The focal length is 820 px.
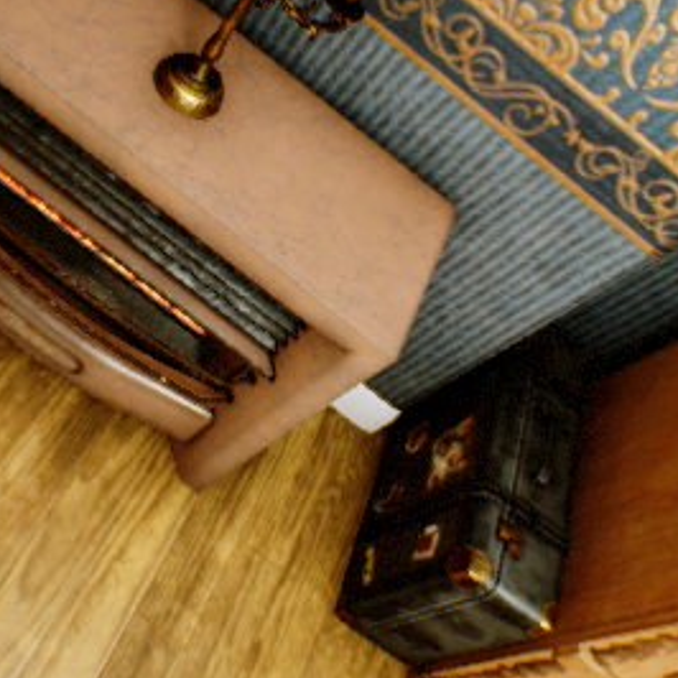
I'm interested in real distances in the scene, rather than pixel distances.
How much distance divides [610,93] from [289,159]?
2.13 feet

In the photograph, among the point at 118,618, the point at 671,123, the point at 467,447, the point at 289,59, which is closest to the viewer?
the point at 671,123

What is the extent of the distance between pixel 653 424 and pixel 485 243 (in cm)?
65

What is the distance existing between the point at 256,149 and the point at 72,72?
397 millimetres

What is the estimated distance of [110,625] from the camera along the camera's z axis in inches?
77.6

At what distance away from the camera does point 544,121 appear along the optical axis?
1743 mm

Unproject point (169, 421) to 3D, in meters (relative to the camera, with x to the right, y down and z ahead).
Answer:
(-0.45, 0.21, 2.11)

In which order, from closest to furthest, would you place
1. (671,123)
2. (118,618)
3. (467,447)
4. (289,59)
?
1. (671,123)
2. (289,59)
3. (118,618)
4. (467,447)

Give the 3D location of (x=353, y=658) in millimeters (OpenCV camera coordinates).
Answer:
(19, 842, 2313)

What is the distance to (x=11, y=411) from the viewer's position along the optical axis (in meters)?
2.03

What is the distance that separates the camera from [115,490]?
2.11m

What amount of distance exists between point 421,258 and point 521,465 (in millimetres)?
672

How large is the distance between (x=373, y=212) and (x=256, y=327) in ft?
1.19

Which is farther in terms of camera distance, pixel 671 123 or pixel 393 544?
pixel 393 544

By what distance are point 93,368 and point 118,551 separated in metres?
0.46

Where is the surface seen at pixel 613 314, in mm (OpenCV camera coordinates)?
(768, -87, 2474)

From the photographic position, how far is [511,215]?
76.2 inches

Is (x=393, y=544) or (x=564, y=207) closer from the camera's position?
(x=564, y=207)

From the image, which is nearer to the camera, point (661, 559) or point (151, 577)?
point (661, 559)

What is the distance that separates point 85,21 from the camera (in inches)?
60.0

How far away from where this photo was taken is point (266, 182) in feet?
5.29

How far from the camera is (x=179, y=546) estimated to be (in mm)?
2155

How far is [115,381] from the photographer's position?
2.00 m
